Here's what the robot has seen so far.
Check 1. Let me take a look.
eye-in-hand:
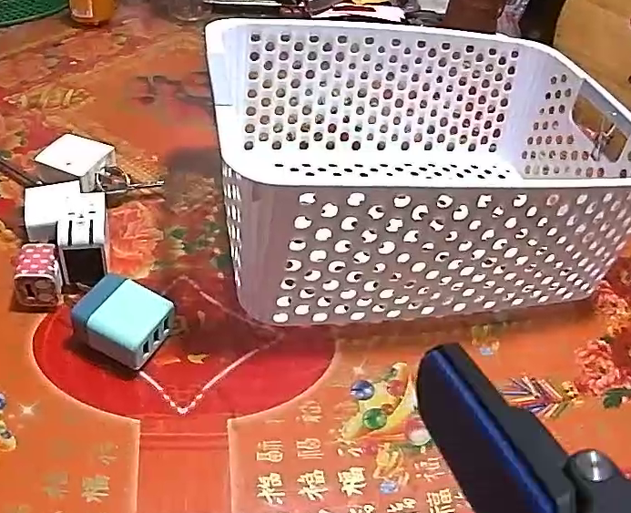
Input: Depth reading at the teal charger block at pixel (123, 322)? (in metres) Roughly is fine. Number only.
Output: 0.29
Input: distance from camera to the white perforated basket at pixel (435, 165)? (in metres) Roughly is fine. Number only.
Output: 0.49
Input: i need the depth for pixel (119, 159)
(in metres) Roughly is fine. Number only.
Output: 0.45
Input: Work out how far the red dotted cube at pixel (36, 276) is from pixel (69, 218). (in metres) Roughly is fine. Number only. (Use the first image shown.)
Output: 0.04
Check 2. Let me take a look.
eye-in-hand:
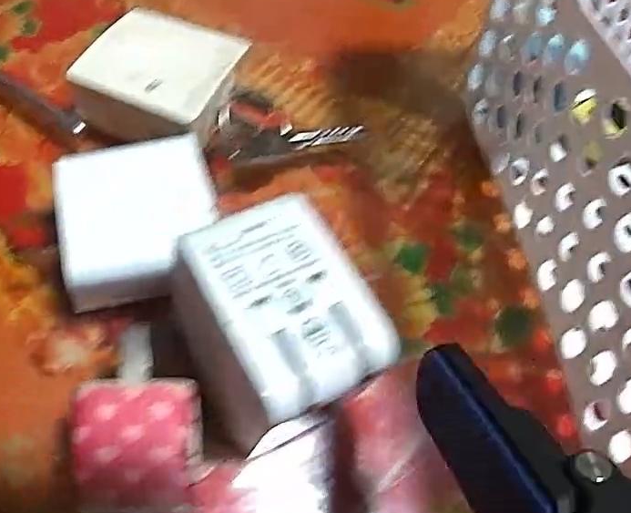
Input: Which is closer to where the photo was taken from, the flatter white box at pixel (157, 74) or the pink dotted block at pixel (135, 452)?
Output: pink dotted block
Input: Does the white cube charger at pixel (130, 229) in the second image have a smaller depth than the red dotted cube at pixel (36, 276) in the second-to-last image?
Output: Yes.
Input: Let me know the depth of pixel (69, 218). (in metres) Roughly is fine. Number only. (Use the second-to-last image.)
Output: 0.32
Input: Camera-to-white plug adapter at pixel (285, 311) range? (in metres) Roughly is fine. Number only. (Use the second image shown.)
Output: 0.11
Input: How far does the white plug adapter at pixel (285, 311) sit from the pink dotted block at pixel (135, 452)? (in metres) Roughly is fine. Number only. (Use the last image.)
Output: 0.04
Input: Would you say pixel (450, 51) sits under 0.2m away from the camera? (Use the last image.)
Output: No.
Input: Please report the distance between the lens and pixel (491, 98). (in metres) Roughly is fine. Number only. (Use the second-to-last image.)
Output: 0.48
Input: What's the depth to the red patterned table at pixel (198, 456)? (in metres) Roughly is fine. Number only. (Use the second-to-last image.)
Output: 0.28
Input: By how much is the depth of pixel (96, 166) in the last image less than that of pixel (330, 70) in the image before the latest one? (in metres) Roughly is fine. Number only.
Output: 0.29
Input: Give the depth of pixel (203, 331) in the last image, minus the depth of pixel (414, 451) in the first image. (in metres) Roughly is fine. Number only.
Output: -0.18
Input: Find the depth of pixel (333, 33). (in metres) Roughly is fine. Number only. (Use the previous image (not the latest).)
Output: 0.41
